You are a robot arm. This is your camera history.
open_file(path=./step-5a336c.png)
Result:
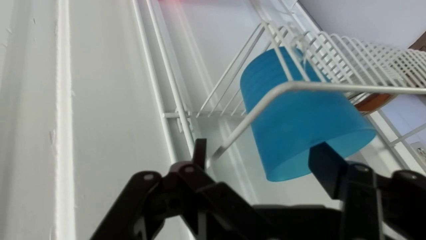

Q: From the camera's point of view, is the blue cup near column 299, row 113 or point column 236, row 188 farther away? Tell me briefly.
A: Point column 236, row 188, it's more distant.
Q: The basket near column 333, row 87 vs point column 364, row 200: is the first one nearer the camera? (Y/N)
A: N
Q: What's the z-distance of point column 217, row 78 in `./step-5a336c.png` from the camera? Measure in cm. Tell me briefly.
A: About 30.3 centimeters from the camera.
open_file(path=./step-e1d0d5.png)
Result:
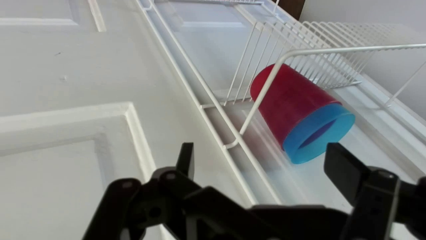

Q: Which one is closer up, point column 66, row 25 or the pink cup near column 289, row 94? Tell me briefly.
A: The pink cup near column 289, row 94, I think.
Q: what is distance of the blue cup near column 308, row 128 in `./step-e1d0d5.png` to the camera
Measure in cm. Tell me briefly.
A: It's 22.3 centimeters away.
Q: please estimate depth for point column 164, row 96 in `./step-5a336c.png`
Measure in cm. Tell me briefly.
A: It's 24.5 centimeters away.
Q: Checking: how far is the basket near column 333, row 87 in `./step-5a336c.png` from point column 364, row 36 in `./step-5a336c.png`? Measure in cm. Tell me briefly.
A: It's about 102.2 centimeters.
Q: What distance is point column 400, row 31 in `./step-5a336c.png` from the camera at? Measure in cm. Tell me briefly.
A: 83.6 centimeters or so.
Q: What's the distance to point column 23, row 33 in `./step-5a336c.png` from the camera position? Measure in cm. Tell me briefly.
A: Its depth is about 23.8 centimeters.
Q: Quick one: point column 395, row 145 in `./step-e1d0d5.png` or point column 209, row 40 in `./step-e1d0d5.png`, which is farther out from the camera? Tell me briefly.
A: Point column 209, row 40 in `./step-e1d0d5.png` sits farther back.
